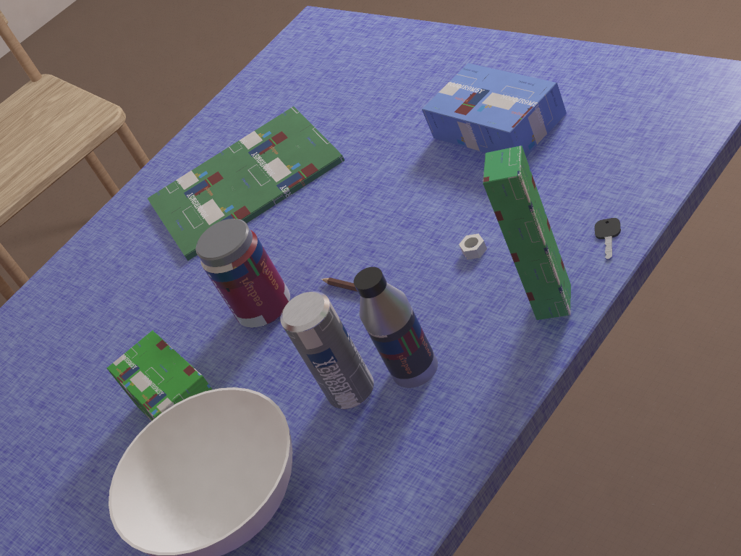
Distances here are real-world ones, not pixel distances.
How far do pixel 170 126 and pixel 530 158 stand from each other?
2.13 meters

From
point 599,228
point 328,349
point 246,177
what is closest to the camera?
point 328,349

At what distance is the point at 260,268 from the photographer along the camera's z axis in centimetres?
130.4

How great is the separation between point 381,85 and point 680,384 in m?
0.85

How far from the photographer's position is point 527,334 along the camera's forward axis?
1.20 m

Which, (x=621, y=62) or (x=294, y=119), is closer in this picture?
(x=621, y=62)

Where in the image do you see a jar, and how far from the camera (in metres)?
(242, 273), 1.290 metres

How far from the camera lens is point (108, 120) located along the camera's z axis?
2.55 meters

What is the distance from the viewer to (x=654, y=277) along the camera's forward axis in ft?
7.48

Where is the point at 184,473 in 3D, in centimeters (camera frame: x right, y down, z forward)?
(-19.5, 20.5, 121.0)

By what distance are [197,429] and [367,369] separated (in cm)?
19.1

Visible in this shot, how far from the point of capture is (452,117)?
1419 mm

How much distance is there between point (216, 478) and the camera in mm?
1206

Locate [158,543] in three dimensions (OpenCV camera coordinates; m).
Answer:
(-0.209, 0.262, 1.140)

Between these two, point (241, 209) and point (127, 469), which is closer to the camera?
point (127, 469)

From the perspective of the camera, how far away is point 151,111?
11.327 feet

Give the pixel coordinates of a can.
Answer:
(327, 350)

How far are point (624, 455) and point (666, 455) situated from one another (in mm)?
73

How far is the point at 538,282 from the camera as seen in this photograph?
1163 millimetres
